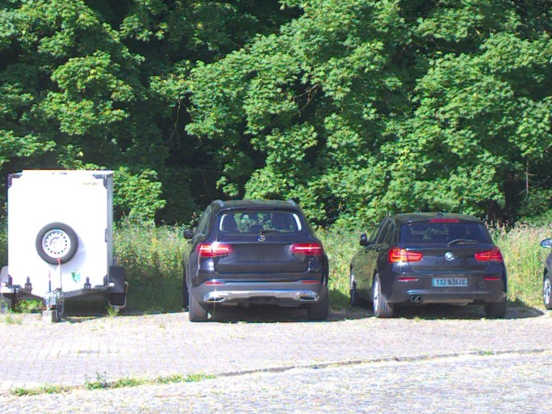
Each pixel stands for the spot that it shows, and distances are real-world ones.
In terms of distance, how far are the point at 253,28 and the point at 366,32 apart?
5.22 metres

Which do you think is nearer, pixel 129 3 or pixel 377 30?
pixel 377 30

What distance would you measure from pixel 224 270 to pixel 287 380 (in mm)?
7505

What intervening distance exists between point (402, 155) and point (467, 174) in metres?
1.35

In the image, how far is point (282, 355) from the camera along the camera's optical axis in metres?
21.2

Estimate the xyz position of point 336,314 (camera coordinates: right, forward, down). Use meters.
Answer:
(0.81, 26.07, 1.43)

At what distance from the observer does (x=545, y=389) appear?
1666 cm

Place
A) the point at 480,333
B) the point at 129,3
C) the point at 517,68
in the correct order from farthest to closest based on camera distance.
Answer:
the point at 129,3 → the point at 517,68 → the point at 480,333

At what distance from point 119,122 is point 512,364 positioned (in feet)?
65.3

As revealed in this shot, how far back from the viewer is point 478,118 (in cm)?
3861

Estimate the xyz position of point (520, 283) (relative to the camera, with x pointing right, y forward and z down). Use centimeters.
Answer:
(323, 2587, 101)

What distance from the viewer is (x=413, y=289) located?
26.0 m

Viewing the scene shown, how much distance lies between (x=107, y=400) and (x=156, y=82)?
23.9 m

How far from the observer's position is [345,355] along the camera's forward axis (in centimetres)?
2082

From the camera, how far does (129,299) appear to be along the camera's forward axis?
28152 mm

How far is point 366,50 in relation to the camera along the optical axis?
127 feet

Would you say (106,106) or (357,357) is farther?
(106,106)

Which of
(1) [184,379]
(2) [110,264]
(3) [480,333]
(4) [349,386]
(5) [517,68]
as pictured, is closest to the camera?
(4) [349,386]

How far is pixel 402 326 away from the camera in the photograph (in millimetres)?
25209

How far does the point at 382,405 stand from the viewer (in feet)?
49.8

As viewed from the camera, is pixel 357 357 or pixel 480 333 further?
pixel 480 333

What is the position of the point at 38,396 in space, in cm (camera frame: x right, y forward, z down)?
(-207, 1695, 164)

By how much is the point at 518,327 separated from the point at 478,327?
1.65 feet
